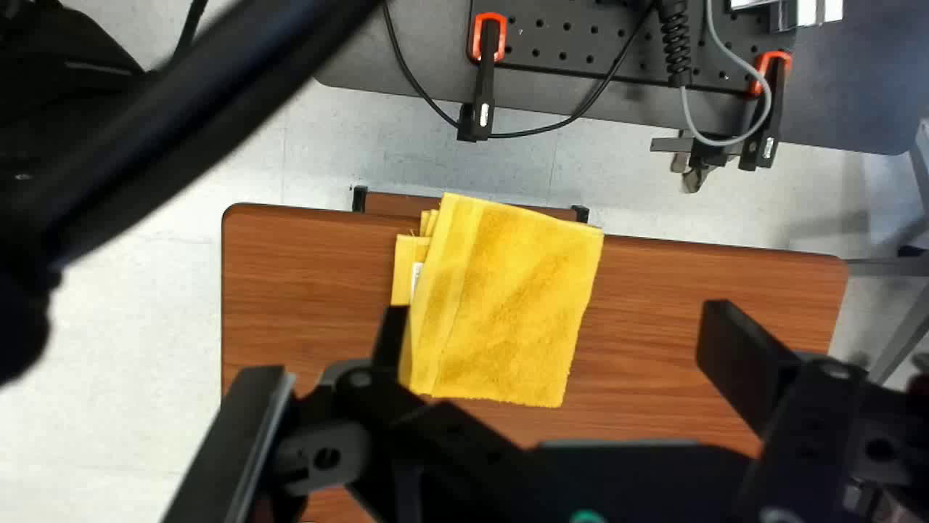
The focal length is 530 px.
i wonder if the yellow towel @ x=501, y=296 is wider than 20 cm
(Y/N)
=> N
